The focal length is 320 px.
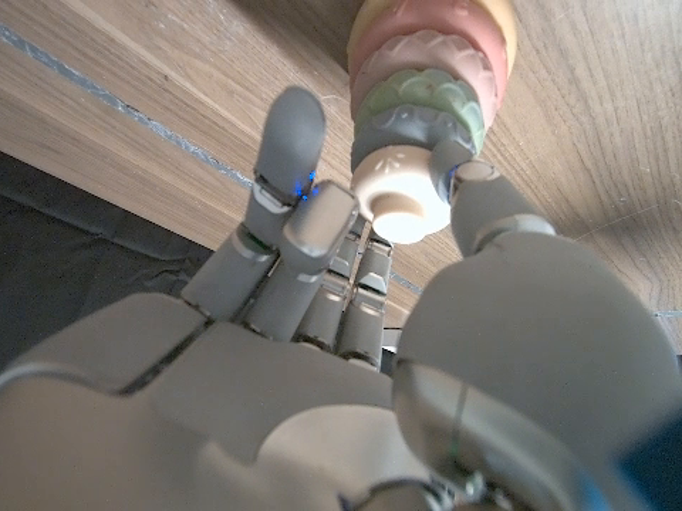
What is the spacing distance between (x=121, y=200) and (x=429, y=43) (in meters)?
0.49

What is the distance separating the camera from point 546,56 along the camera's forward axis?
7.09 inches

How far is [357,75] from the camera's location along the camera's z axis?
160 millimetres

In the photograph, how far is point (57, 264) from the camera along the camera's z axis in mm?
425

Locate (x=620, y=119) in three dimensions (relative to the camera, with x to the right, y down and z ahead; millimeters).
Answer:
(175, -78, 204)

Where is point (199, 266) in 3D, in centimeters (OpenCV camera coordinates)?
(-25.0, 1.8, 55.8)

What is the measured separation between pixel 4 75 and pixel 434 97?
38.3cm

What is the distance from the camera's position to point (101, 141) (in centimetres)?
34.4

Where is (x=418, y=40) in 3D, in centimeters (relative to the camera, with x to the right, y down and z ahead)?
(3.4, -8.7, 14.2)

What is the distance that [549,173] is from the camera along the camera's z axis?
25.4cm

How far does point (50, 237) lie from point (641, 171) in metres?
0.64

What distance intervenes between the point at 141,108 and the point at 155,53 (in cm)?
7.2

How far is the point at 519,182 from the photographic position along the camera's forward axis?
26.9 centimetres

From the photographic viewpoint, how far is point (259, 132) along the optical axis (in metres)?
0.28

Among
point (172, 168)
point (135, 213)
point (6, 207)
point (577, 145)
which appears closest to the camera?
point (577, 145)

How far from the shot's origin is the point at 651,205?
0.853 feet

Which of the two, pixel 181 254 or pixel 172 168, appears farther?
pixel 181 254

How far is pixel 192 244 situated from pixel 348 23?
466mm

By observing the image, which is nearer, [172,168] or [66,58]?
[66,58]

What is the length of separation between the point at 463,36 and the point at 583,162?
15.6 cm

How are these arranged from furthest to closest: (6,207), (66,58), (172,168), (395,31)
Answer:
(6,207), (172,168), (66,58), (395,31)

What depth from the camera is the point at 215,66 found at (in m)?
0.23
